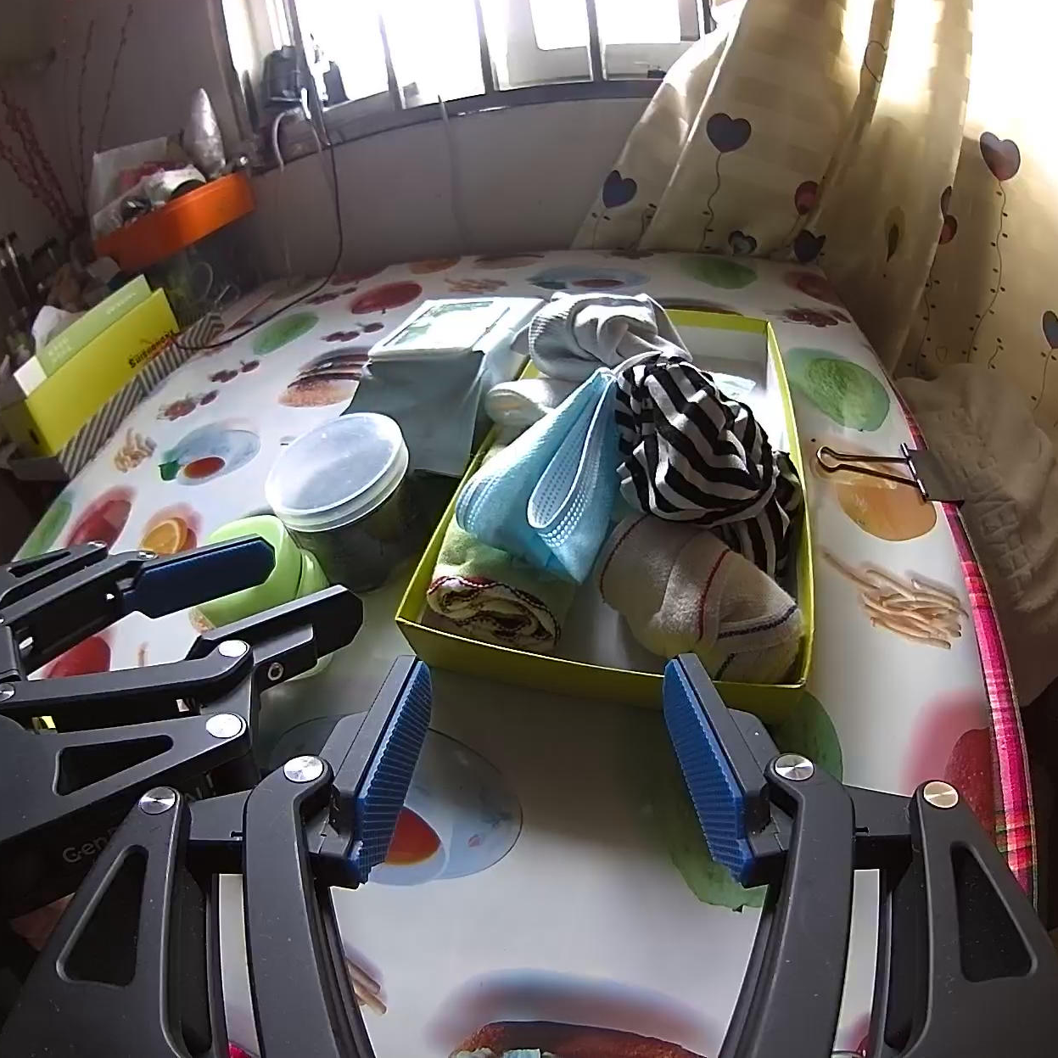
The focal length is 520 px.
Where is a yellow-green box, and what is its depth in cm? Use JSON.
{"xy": [443, 650], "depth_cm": 19.4}
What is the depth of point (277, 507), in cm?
20.7
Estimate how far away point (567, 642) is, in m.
0.21
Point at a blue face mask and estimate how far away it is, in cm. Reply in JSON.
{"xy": [542, 501], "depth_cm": 18.7}
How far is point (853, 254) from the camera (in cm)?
49.8
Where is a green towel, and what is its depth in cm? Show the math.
Position in the image: (500, 600)
Edges: (436, 564), (560, 630)
Apparent size = sqrt((560 - 436)^2 + (630 - 564)^2) = 140 px
Physical size: about 5.6 cm
Distance from the camera = focal length * physical size / apparent size = 520 * 5.6 / 140 = 20.8 cm
